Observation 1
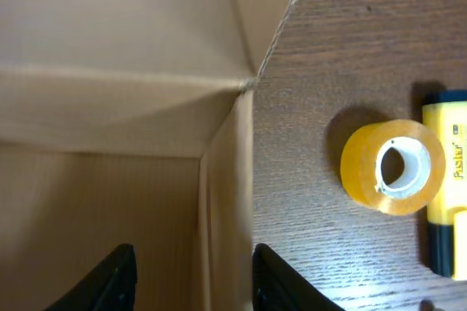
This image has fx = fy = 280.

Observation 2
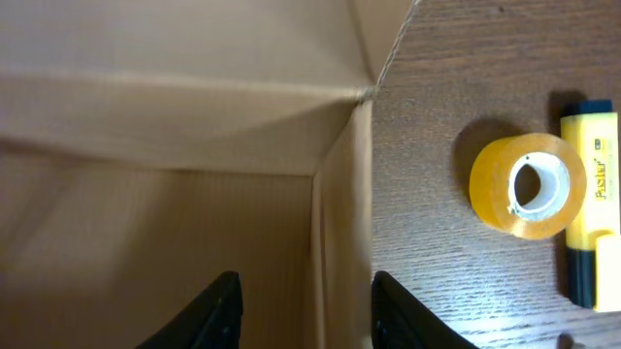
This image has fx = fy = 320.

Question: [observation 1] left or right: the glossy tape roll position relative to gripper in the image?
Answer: Right.

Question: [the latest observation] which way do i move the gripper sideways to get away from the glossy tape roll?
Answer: Left.

